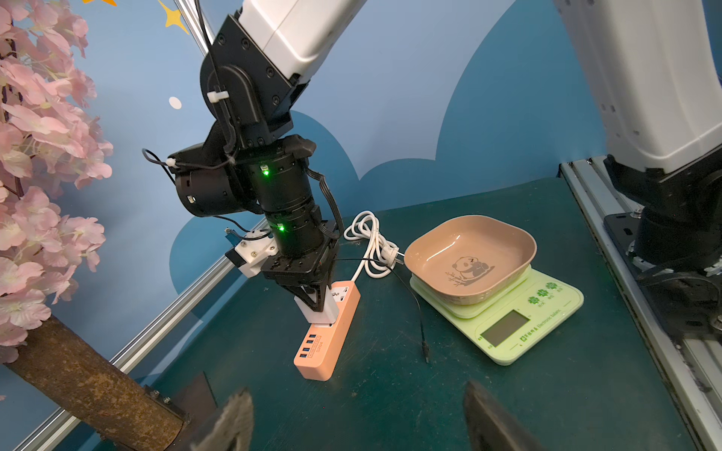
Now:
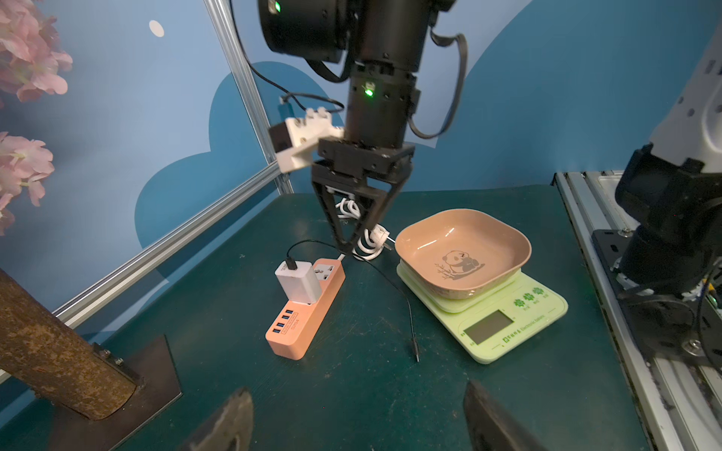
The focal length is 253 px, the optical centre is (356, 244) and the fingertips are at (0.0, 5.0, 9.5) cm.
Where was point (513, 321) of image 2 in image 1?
[529, 319]
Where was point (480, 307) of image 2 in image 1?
[494, 309]
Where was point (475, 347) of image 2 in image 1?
[493, 350]
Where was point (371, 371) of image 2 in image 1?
[395, 385]
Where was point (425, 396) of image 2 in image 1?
[450, 404]
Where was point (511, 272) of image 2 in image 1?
[519, 271]
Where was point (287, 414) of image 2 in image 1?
[320, 434]
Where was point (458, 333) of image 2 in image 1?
[475, 337]
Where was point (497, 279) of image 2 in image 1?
[506, 280]
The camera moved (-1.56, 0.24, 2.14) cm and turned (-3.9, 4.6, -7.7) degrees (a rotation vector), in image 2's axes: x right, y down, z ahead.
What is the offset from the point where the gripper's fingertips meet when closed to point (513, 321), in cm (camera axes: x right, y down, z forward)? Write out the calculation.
Match in image 1: (529, 319)
Lens distortion: small
Corrected for the turn = (529, 319) rotated by (3.9, -4.6, 7.7) degrees = (488, 317)
Disparity in x = 488 - 513 = -25 px
Pixels from centre = 488 - 356 = 132 px
Depth = (focal length * move right - pixels from centre * move ahead) / disparity = (253 * (-1.56) - 132 * 2.14) / (-25) = (-394.68 - 282.48) / (-25) = -677.16 / (-25) = 27.1 cm
Right of the camera ≈ 16.9 cm
Down from the camera ≈ 7.7 cm
Offset = (right, down, depth) - fingertips = (16.9, 7.7, 27.1) - (0.0, 5.0, 9.5) = (16.9, 2.7, 17.6) cm
Between the fingers? no
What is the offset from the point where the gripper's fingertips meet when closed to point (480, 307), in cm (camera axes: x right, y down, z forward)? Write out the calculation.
Match in image 1: (494, 309)
Lens distortion: small
Corrected for the turn = (494, 309) rotated by (3.9, -4.6, 7.7) degrees = (459, 304)
Disparity in x = 459 - 480 = -21 px
Pixels from centre = 459 - 356 = 103 px
Depth = (focal length * move right - pixels from centre * move ahead) / disparity = (253 * (-1.56) - 103 * 2.14) / (-21) = (-394.68 - 220.42) / (-21) = -615.1 / (-21) = 29.3 cm
Right of the camera ≈ 14.3 cm
Down from the camera ≈ 6.8 cm
Offset = (right, down, depth) - fingertips = (14.3, 6.8, 29.3) - (0.0, 5.0, 9.5) = (14.3, 1.8, 19.8) cm
Between the fingers? no
